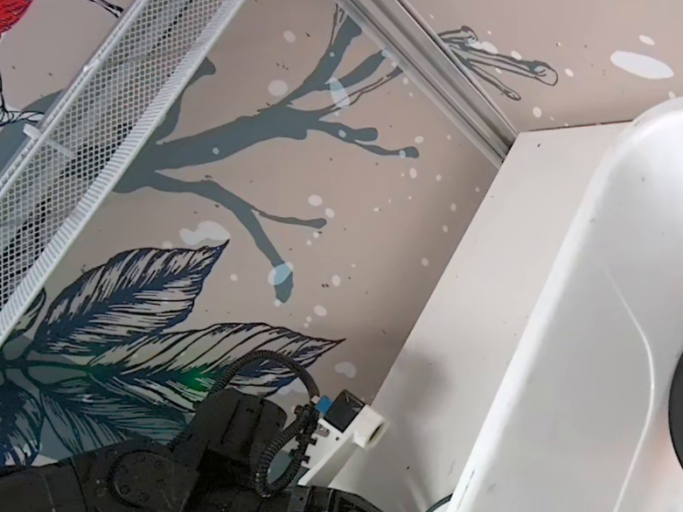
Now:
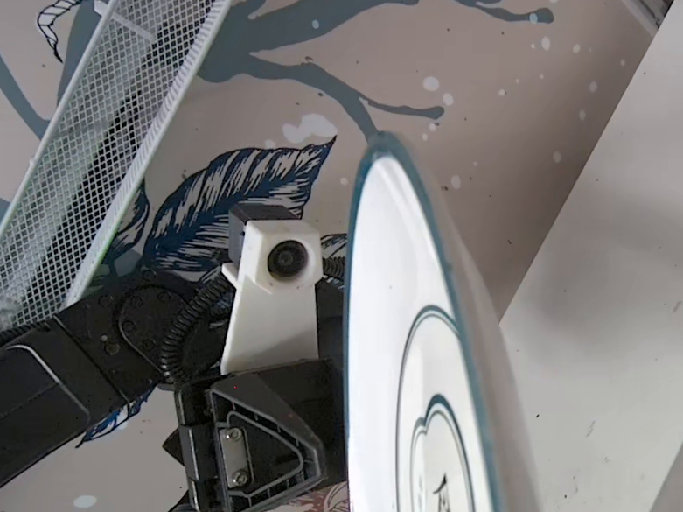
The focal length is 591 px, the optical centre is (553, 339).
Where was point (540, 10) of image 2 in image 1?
[408, 148]
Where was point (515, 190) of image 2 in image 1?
[388, 288]
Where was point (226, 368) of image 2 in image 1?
moved
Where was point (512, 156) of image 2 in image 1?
[386, 260]
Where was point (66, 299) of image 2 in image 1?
out of view
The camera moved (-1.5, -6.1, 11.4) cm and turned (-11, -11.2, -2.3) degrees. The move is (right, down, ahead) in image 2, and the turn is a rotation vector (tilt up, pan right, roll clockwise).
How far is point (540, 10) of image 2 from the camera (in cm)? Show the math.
Same point in image 1: (408, 148)
Lens distortion: small, but non-square pixels can throw off triangulation
Estimated depth ~ 58.4 cm
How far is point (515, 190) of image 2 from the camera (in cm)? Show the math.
Same point in image 1: (388, 288)
Lens distortion: small, but non-square pixels can throw off triangulation
Estimated depth ~ 63.6 cm
